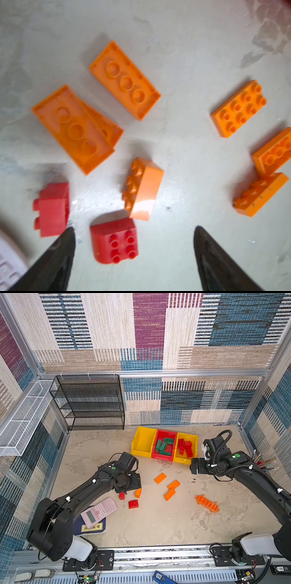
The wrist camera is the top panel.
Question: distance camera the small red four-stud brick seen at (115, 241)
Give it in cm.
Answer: Around 16.0 centimeters.

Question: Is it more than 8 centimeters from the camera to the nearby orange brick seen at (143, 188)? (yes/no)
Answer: yes

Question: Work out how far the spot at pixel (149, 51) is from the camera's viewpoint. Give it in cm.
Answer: Somewhere near 16.0 centimeters.

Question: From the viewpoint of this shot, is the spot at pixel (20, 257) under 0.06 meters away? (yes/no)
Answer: no

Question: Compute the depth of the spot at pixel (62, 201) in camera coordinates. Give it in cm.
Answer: That's 13.0 centimeters.

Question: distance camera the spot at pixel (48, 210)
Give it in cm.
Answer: Somewhere near 12.8 centimeters.

